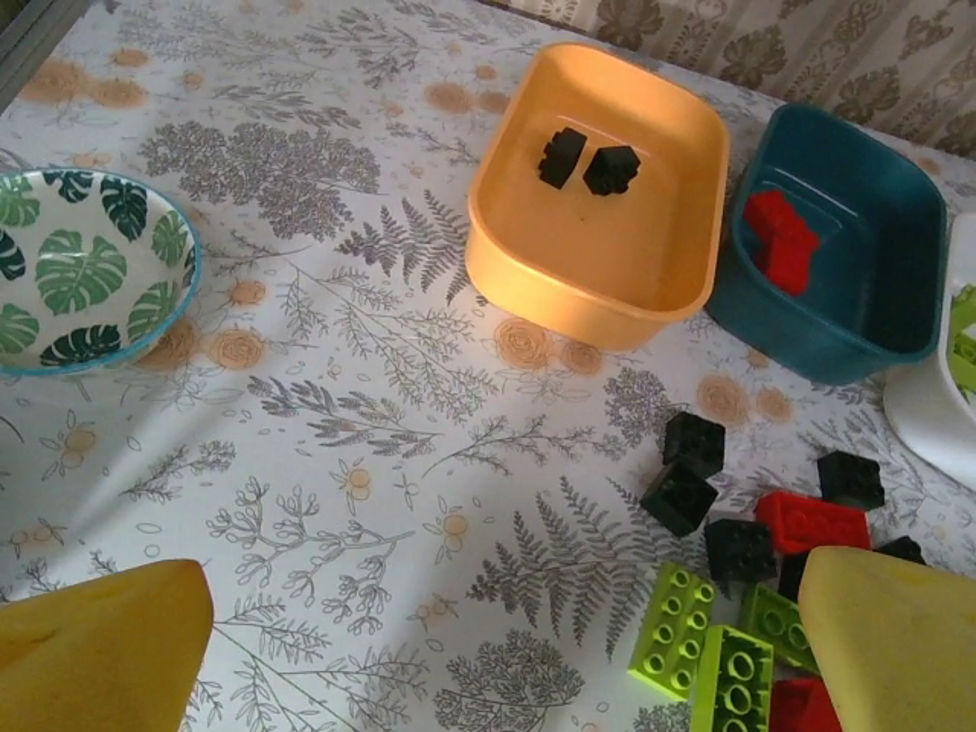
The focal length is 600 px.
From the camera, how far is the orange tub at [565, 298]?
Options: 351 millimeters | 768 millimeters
351 millimeters
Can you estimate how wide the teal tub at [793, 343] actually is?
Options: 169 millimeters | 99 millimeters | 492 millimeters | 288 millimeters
169 millimeters
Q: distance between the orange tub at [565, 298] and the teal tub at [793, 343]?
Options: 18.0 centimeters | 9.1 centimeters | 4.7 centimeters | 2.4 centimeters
18.0 centimeters
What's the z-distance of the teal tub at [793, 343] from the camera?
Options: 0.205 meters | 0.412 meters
0.412 meters
